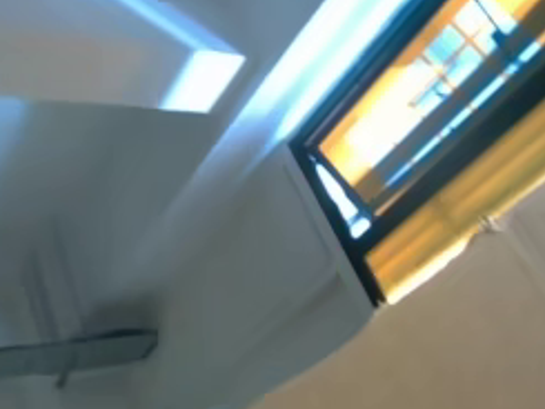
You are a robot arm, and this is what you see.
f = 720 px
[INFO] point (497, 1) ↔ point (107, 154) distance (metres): 2.1
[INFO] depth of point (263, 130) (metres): 3.6
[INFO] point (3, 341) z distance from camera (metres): 4.6
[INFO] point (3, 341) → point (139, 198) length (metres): 1.6
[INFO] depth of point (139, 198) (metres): 4.0
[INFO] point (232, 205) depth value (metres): 4.1
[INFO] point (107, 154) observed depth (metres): 4.1
